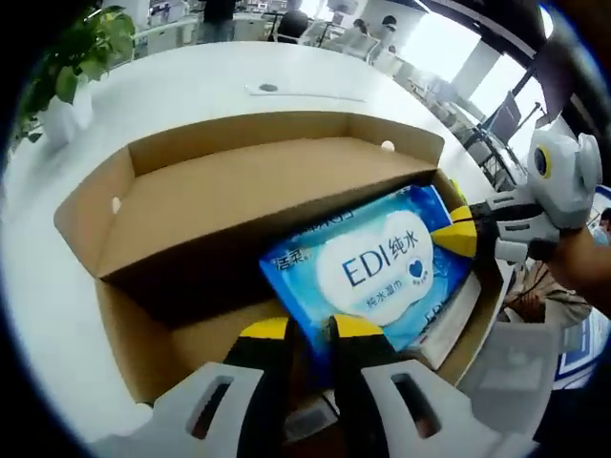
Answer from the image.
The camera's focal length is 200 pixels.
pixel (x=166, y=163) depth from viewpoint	16.6 centimetres
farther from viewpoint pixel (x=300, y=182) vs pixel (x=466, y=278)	pixel (x=466, y=278)
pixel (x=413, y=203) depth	16.9 centimetres
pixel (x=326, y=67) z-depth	51.5 centimetres
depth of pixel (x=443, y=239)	15.4 centimetres
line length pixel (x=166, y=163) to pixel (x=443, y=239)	28.5 centimetres
